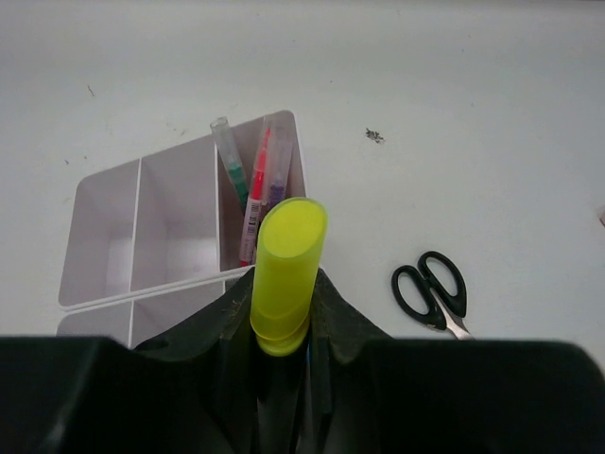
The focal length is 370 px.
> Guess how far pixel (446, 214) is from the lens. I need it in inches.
14.0
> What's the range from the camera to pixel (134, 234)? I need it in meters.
0.213
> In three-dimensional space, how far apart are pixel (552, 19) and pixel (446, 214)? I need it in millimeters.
411
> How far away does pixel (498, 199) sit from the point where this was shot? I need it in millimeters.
373
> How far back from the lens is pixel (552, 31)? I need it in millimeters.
520
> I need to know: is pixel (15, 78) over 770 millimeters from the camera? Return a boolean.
false
